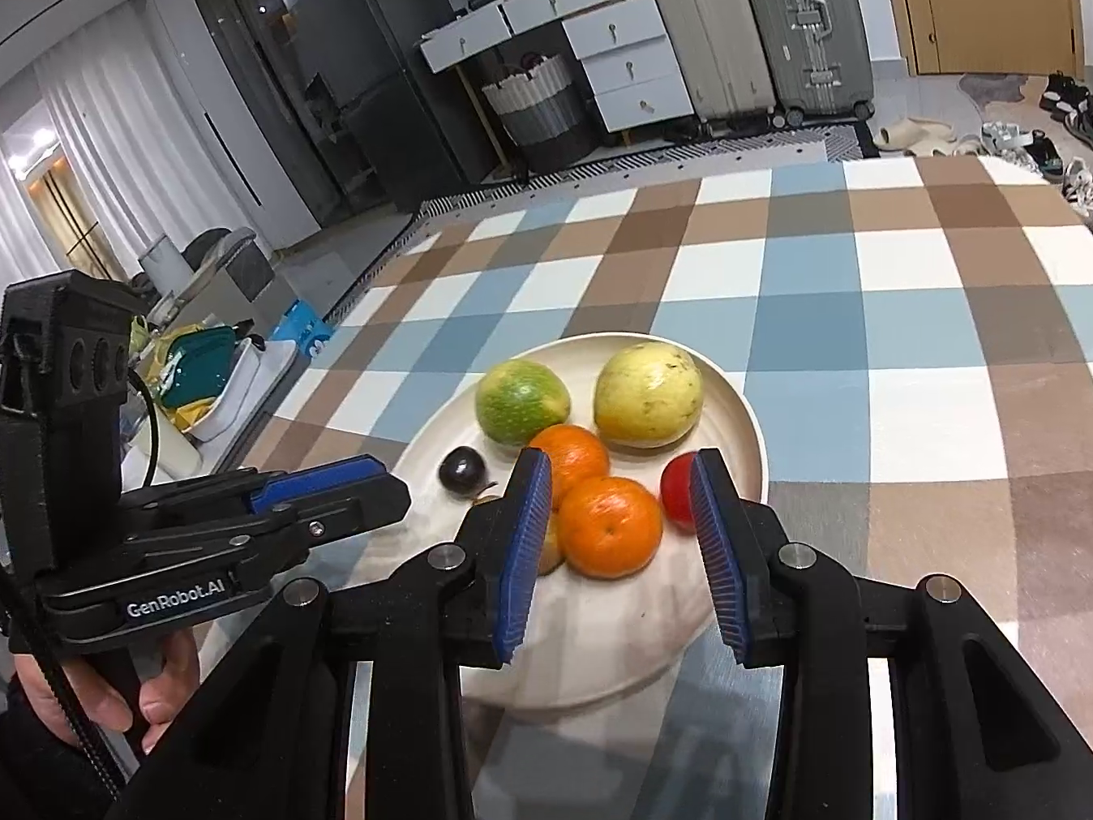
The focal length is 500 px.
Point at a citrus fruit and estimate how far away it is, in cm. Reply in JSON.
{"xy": [521, 397], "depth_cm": 24.2}
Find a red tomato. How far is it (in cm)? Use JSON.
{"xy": [675, 484], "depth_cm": 19.8}
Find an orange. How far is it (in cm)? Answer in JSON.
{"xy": [611, 521], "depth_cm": 18.5}
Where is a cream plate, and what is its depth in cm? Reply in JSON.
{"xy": [597, 638], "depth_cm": 18.0}
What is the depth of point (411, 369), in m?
0.382
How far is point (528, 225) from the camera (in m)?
0.511
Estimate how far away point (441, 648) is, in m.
0.057
